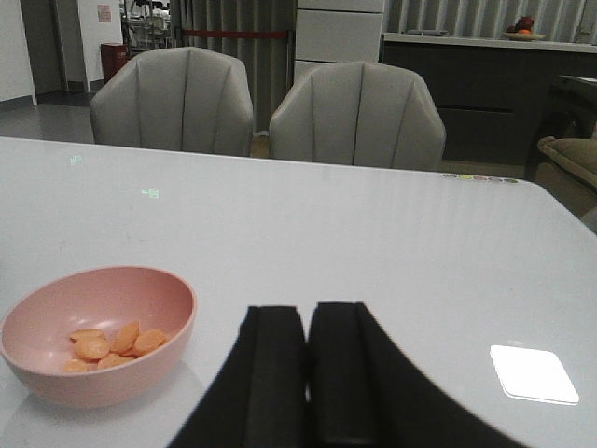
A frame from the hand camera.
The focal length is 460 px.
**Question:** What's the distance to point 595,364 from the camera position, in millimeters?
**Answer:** 399 mm.

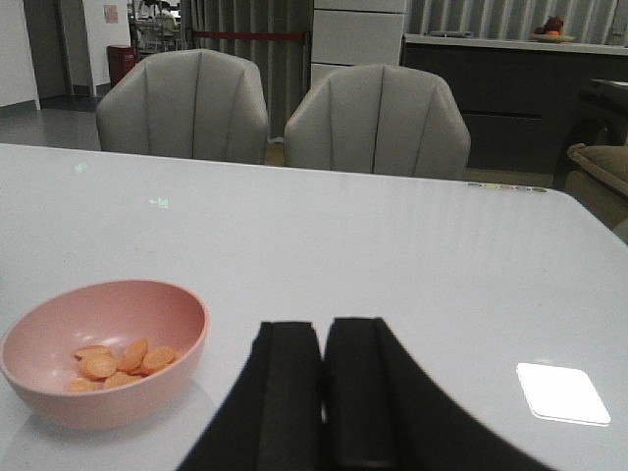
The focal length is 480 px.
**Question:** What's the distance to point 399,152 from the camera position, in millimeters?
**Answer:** 1278 mm.

